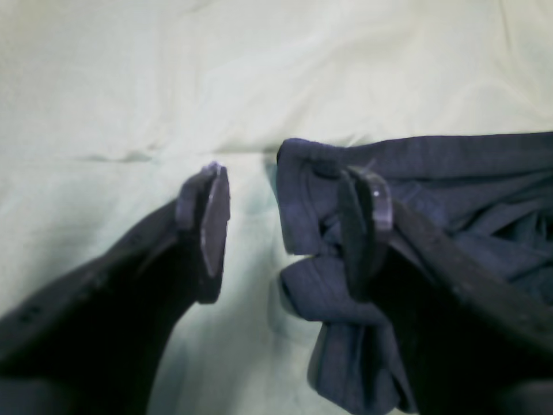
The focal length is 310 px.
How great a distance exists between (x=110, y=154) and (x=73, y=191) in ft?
0.10

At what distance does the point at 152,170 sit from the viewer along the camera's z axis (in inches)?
7.97

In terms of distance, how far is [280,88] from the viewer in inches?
9.29

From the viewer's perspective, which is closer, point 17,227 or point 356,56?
point 17,227

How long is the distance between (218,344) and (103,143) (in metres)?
0.14

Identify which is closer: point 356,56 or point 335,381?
point 335,381

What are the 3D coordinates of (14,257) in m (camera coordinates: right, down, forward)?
(-0.143, 0.027, 0.174)

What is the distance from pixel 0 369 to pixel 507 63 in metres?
0.38

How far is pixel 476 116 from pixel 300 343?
23.3cm

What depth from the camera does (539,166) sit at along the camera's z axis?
237 millimetres

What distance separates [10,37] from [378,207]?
259 millimetres

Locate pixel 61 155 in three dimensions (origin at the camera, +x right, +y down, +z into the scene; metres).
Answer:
(-0.129, -0.031, 0.193)

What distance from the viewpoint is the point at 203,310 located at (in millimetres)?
188

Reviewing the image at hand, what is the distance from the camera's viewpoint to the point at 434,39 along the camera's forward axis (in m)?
0.28

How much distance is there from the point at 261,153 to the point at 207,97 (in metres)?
0.06

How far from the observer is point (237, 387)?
181mm

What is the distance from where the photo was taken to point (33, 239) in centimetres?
17.8

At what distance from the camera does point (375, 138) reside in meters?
0.24

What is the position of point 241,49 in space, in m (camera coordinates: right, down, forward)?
(-0.026, -0.120, 0.240)

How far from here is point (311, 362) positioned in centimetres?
19.0

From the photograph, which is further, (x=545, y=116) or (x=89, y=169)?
(x=545, y=116)
